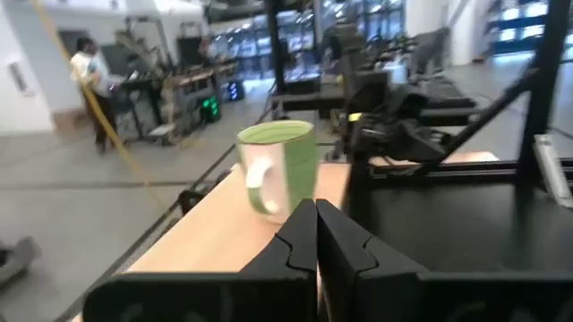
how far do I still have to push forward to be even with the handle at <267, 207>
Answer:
0.194 m
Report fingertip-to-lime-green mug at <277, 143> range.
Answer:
0.196 m
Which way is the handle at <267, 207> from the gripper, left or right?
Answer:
left
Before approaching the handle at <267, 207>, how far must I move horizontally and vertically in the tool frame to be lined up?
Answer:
0.035 m to the left; 0.102 m down
